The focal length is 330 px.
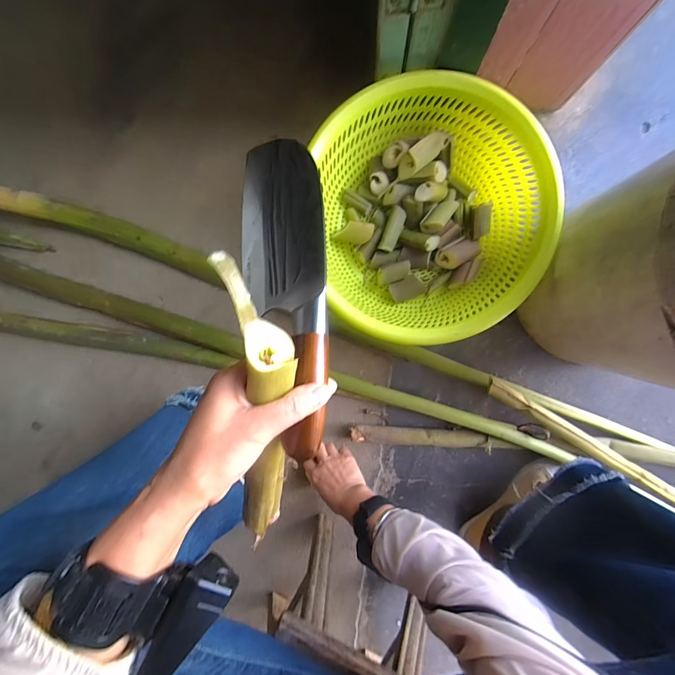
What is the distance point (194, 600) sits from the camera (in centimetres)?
20.0

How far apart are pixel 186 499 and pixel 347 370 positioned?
43.0cm

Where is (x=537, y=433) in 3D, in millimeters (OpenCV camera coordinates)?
(333, 160, 546)

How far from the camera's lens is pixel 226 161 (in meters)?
0.624

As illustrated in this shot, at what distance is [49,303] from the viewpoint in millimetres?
647

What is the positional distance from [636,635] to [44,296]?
96.2 cm

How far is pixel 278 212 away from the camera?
0.292 metres

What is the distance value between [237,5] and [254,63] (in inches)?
3.26

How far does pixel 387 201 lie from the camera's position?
549 millimetres

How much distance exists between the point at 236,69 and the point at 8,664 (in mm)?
786

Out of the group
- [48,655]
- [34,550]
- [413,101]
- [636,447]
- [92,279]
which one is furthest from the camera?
[92,279]

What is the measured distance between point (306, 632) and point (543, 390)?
529 mm

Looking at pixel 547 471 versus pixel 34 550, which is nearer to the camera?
pixel 34 550

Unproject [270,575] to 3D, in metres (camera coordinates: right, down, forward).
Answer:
(-0.133, 0.476, 0.654)

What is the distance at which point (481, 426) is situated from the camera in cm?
55.8

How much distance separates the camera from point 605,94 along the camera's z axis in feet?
1.839

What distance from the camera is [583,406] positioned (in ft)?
1.919

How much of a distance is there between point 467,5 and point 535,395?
21.37 inches

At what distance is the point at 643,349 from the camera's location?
32.3 cm

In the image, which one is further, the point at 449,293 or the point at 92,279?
the point at 92,279

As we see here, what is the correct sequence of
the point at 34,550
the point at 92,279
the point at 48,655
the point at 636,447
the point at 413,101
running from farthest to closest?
the point at 92,279
the point at 636,447
the point at 413,101
the point at 34,550
the point at 48,655

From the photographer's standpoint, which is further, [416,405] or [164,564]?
[416,405]

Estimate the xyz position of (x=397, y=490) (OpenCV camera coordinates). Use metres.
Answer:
(0.114, 0.288, 0.617)
